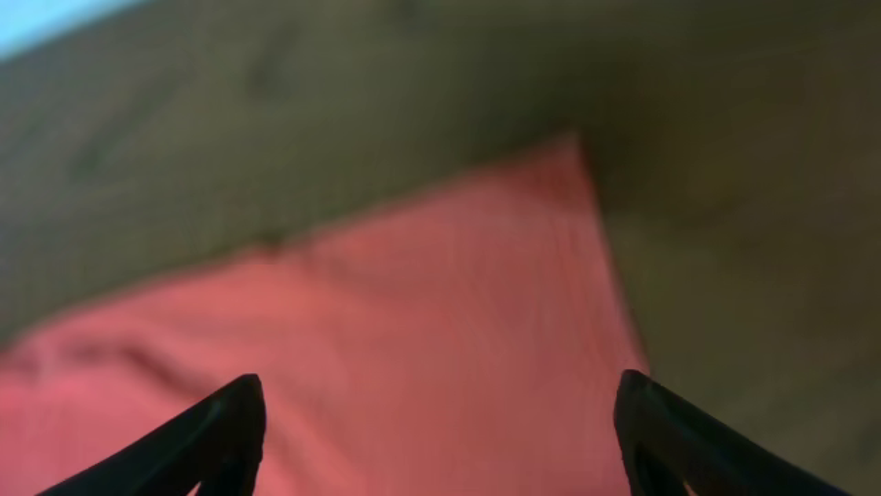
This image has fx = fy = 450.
What's the spacing between the jaw tips and the red cloth @ (427,329)?
A) 12.7 centimetres
B) 4.7 centimetres
C) 7.7 centimetres
A) 12.7 centimetres

